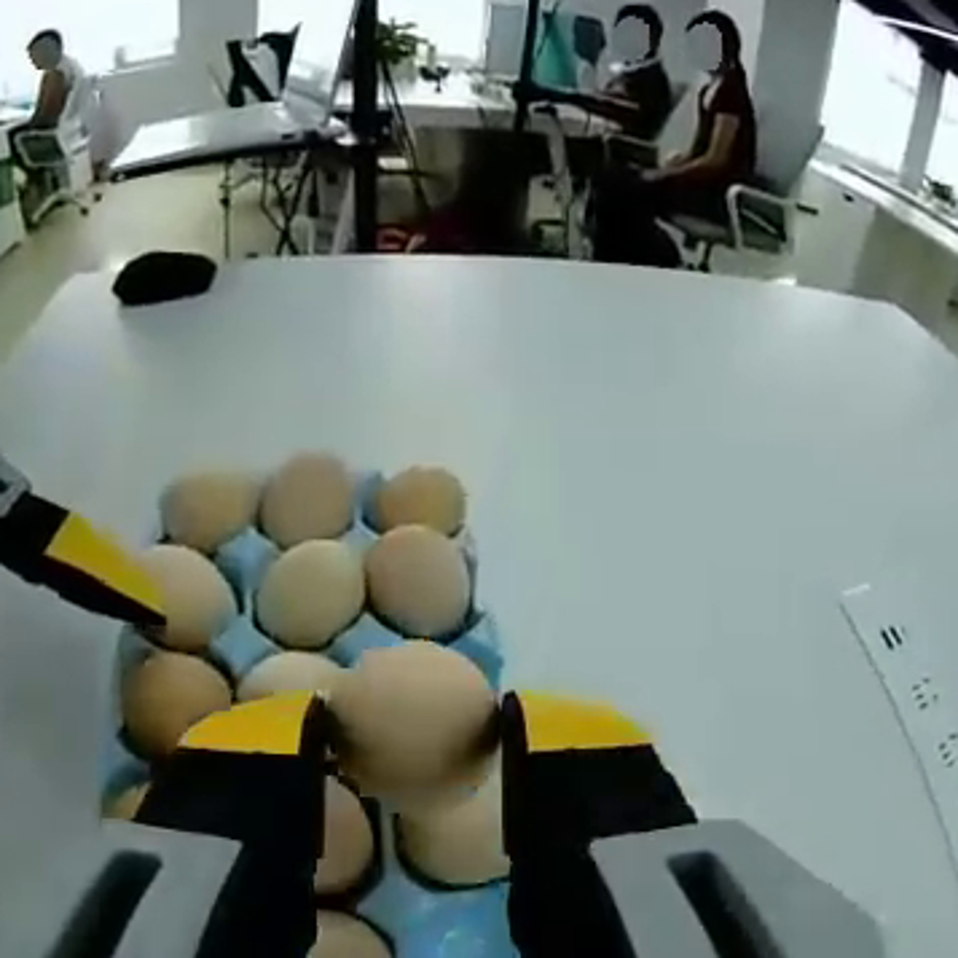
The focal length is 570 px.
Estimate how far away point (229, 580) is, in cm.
22.1
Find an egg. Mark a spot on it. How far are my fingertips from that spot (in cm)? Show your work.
Where the fingertips would meet: at (459, 662), depth ≈ 12.8 cm
Egg: at (417, 570), depth ≈ 20.5 cm
Ahead = object depth - fingertip depth = 20.5 - 12.8 = 7.7 cm
Right of the fingertips ≈ -1.0 cm
Down from the fingertips ≈ -0.4 cm
Total distance = sqrt(ahead^2 + right^2 + down^2) = sqrt(7.7^2 + (-1.0)^2 + (-0.4)^2) = 7.8 cm
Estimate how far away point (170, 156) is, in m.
0.54
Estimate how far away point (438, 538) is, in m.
0.21
